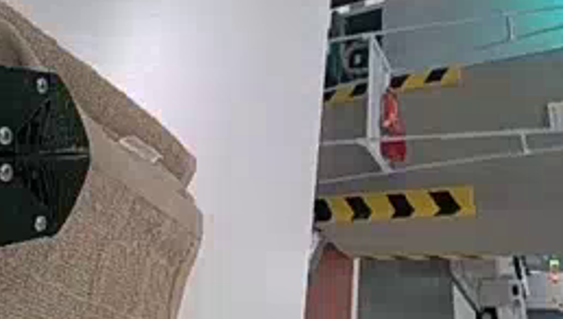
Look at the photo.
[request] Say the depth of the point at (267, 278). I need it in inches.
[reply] That's 16.2 inches.
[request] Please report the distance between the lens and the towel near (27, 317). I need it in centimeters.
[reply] That's 19.8 centimeters.
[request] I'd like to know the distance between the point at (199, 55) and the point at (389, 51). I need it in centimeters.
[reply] It's about 217.7 centimeters.
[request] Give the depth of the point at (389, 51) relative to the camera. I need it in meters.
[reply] Looks like 2.403 meters.
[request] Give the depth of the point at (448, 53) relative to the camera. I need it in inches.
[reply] It's roughly 90.0 inches from the lens.
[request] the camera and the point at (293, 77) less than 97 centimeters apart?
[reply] yes
